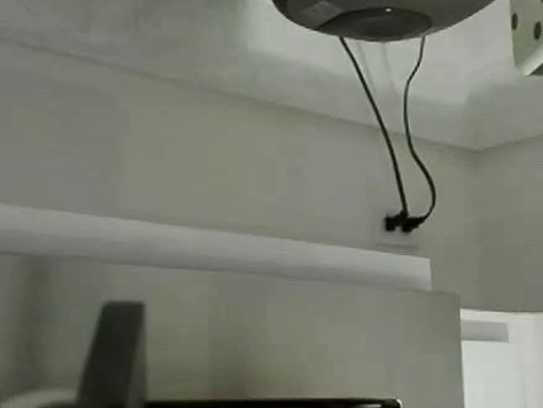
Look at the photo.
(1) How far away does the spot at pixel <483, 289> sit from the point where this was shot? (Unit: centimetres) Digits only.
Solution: 170.1
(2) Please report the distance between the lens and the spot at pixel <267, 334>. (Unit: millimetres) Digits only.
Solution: 551
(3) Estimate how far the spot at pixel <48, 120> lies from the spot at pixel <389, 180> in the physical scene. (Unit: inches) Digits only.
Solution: 25.5
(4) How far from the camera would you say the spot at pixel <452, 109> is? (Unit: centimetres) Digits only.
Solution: 172.7
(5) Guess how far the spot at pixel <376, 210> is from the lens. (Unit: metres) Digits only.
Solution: 1.540
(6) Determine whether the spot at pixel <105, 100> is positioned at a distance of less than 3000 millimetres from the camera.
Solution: Yes
